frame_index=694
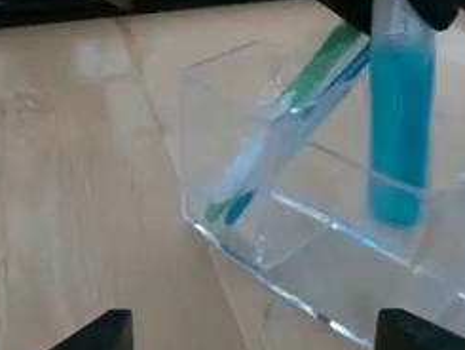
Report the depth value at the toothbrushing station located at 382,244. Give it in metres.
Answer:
0.301
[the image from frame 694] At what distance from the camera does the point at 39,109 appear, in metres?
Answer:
0.405
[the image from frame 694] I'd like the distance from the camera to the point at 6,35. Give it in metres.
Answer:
0.508
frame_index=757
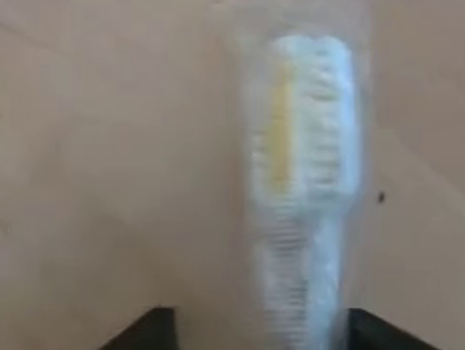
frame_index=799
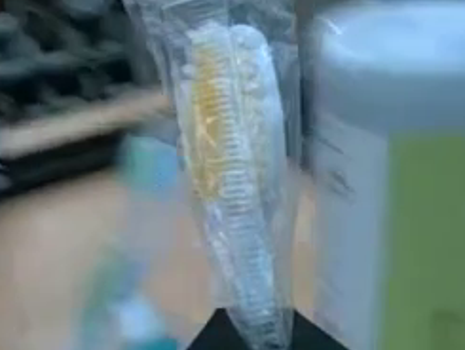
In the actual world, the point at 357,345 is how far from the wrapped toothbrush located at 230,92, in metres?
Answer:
0.277
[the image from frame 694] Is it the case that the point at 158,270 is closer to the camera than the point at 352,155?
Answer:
yes
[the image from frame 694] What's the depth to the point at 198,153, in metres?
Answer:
0.365
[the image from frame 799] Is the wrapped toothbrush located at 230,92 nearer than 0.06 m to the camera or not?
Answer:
no
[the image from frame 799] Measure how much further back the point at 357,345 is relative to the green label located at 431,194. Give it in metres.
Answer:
0.060
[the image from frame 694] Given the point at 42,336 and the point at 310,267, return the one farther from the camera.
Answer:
point at 310,267
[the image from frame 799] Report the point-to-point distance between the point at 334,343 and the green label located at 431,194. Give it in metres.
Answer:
0.212
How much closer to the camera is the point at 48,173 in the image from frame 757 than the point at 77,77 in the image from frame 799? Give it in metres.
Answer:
2.127
